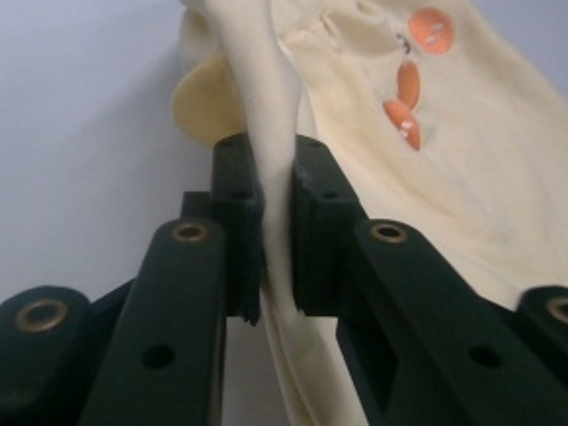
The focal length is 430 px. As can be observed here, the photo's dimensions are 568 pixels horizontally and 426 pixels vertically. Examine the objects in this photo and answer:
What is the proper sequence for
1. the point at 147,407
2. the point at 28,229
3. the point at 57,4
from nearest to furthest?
the point at 147,407, the point at 28,229, the point at 57,4

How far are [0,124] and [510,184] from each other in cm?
26.0

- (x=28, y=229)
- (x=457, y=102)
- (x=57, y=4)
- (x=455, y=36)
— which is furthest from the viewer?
(x=455, y=36)

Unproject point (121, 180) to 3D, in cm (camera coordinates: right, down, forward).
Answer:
(-6.7, -1.3, 16.8)

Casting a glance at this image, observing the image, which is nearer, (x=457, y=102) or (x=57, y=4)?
(x=57, y=4)

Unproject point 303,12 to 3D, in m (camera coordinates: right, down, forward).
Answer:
(0.010, -0.112, 0.238)

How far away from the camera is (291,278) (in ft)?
0.33

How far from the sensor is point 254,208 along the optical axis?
3.48 inches

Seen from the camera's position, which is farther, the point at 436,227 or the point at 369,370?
the point at 436,227

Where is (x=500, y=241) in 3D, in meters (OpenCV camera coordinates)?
(0.110, 0.015, 0.230)

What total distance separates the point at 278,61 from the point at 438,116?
17.4 cm

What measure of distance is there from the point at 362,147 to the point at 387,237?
0.14m

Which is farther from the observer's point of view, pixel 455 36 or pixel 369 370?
pixel 455 36

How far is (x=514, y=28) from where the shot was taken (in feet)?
1.15

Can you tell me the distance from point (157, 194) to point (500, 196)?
0.611ft

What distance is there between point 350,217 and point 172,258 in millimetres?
37

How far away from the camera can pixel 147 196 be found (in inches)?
6.69

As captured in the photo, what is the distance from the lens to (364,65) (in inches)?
9.66

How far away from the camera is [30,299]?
2.45 inches

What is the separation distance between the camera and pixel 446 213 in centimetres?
22.4

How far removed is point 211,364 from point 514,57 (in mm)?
327

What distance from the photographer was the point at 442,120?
0.26 meters

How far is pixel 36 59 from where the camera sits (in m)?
0.18
